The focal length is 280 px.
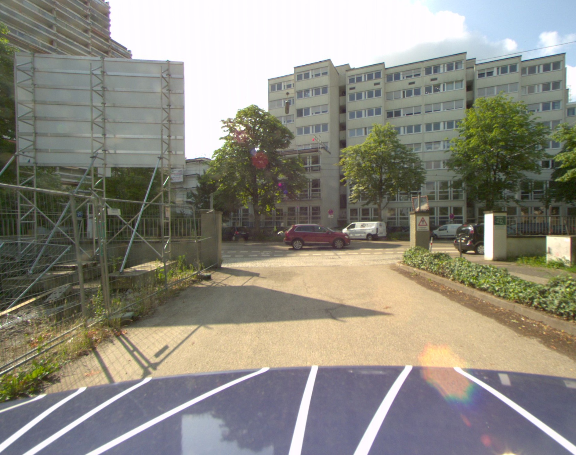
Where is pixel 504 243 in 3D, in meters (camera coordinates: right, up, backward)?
(7.56, -0.58, -8.93)

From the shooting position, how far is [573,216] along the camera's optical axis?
37.1 m

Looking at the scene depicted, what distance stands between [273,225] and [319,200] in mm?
8626

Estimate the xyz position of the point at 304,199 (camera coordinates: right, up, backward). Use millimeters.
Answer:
(2482, 3813, -38233)

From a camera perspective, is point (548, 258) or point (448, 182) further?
point (448, 182)

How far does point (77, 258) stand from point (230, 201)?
22718 mm

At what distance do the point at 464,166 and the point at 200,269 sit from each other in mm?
35256

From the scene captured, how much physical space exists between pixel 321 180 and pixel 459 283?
3142cm

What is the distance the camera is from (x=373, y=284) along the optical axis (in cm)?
771

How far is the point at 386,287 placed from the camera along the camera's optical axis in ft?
23.9

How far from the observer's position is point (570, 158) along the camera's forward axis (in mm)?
14003

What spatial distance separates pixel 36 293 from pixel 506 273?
12.7 meters

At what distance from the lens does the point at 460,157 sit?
29.6m

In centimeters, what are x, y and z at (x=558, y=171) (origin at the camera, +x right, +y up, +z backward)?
(3789, 779, -3508)

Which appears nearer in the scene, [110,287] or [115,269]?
[110,287]

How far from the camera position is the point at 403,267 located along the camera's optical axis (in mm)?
10818

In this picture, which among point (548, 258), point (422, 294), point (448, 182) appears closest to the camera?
point (422, 294)

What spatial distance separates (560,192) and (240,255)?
38271 millimetres

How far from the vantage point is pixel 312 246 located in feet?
57.0

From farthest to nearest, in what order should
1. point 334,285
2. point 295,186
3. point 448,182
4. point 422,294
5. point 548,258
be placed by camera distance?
point 448,182 → point 295,186 → point 548,258 → point 334,285 → point 422,294

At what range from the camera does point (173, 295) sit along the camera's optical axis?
6840mm

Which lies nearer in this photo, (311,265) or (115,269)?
(115,269)

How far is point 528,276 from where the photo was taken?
7683 mm
